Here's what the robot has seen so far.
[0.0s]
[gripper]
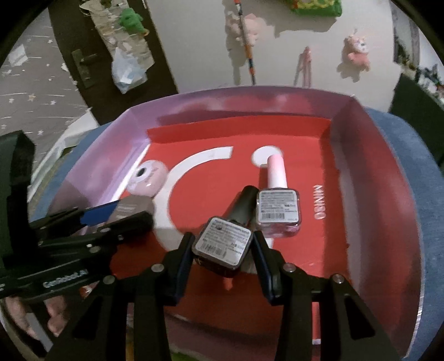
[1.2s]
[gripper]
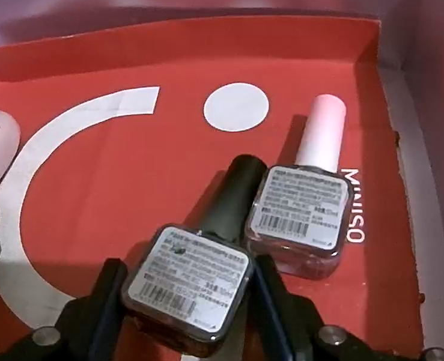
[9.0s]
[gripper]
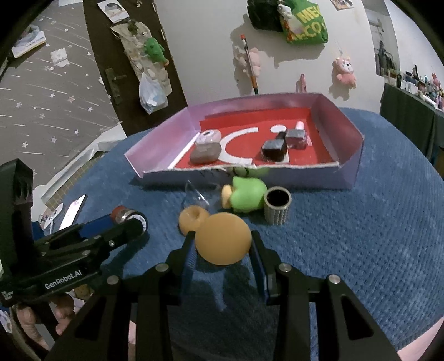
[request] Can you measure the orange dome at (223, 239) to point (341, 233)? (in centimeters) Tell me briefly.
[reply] About 11.6 centimeters, straight-line.
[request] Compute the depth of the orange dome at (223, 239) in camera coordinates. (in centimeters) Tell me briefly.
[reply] Somewhere near 10.7 centimeters.
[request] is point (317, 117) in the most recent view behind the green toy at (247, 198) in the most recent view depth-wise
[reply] yes
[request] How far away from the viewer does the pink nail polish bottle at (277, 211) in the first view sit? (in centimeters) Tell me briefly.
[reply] Estimated at 11.9 centimeters.
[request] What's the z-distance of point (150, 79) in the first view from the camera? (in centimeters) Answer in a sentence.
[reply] I'd say 94.2 centimeters.
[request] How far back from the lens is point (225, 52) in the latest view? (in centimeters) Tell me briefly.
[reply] Estimated at 102.5 centimeters.
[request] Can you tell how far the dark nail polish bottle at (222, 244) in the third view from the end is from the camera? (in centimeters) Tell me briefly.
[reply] 10.2 centimeters, roughly.
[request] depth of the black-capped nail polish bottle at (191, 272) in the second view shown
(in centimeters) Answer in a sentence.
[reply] Its depth is about 10.4 centimeters.
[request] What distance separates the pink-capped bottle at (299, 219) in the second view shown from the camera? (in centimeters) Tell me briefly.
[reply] Approximately 12.0 centimeters.
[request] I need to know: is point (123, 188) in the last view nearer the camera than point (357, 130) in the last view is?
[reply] no
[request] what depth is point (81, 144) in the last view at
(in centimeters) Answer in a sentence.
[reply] Its depth is about 58.2 centimeters.
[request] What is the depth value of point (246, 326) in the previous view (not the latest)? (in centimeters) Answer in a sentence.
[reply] I'd say 12.1 centimeters.
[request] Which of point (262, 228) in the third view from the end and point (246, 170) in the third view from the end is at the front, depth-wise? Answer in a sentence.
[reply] The closer one is point (262, 228) in the third view from the end.
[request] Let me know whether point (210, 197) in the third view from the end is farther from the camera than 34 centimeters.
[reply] no
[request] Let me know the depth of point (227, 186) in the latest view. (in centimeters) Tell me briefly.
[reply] Depth: 17.8 centimeters.
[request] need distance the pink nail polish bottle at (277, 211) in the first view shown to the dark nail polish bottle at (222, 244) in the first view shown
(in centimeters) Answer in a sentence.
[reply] That's roughly 4.8 centimeters.
